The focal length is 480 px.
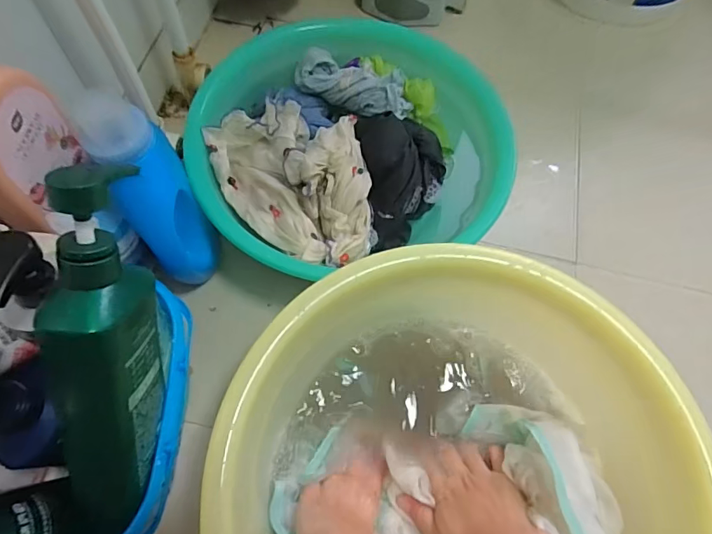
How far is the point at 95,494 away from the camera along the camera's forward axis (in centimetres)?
35.8

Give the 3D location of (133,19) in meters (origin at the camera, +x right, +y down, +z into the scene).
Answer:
(-0.272, -0.302, 0.588)

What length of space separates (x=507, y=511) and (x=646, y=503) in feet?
0.409

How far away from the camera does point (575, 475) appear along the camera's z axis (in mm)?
393

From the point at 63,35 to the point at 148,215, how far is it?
19.7 cm

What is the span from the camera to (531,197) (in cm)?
69.1

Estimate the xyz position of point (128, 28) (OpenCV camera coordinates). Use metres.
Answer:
(-0.275, -0.288, 0.583)

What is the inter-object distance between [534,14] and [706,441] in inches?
27.29

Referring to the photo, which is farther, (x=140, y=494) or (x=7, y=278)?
(x=140, y=494)

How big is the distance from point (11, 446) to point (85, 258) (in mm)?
169

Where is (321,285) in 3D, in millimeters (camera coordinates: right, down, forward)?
(-30, 16, 415)

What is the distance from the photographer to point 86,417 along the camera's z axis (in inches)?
13.30

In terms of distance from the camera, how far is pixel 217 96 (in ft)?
1.865

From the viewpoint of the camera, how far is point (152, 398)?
0.362m

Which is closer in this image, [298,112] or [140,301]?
[140,301]

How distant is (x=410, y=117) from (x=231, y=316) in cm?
33.7

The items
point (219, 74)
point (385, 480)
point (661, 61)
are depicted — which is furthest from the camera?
point (661, 61)

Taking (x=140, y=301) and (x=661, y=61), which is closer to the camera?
(x=140, y=301)

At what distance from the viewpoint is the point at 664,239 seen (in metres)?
0.720

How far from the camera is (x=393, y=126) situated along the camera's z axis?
552 mm

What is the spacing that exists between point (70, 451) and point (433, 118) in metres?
0.527

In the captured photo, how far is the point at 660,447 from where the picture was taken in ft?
1.289

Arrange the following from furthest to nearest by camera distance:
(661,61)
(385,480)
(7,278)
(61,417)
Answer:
(661,61) > (385,480) > (61,417) > (7,278)
